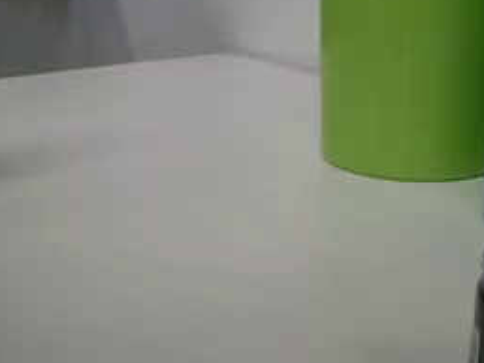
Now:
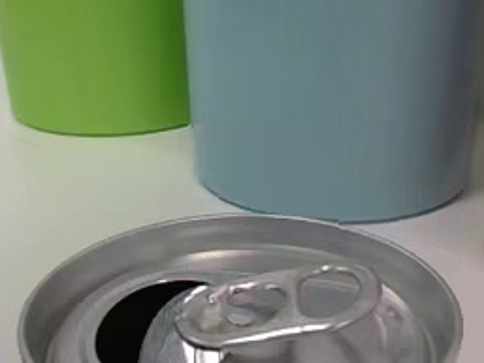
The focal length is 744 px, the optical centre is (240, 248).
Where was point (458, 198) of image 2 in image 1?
out of view
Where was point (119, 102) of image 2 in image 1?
[416, 152]
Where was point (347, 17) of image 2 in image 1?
out of view
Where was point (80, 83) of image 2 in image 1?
[386, 134]
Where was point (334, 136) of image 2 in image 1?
out of view
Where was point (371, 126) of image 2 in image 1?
out of view
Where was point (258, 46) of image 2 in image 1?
out of view
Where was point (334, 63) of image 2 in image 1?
out of view
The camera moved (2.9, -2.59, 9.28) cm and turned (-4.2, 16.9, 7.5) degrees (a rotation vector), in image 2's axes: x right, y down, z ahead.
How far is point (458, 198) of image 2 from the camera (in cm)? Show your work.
Match in image 1: out of view, so can't triangulate
Depth by eye ~ 37.4 cm
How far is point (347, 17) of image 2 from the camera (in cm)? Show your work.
Match in image 1: out of view, so can't triangulate
Depth by eye ~ 30.8 cm
